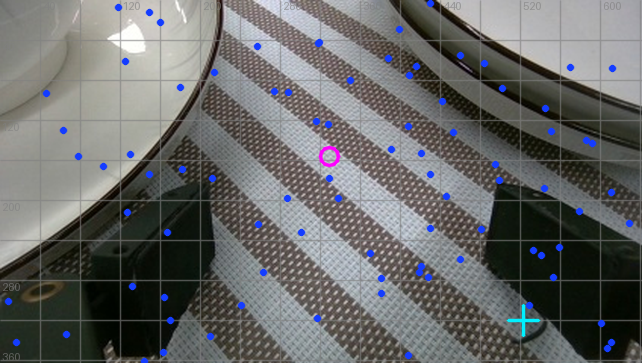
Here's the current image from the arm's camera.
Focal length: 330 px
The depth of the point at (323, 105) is 12.5 cm.
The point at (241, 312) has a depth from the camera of 9.1 cm.
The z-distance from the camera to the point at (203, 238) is 8.1 cm.
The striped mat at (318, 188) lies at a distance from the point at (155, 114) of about 6.0 cm.
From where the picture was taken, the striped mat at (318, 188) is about 10.8 cm away.
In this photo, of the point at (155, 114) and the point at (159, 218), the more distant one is the point at (155, 114).
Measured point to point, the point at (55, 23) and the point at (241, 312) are 9.8 cm apart.
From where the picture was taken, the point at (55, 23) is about 9.4 cm away.
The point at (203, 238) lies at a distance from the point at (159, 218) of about 1.6 cm.
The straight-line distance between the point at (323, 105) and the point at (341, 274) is 6.3 cm.
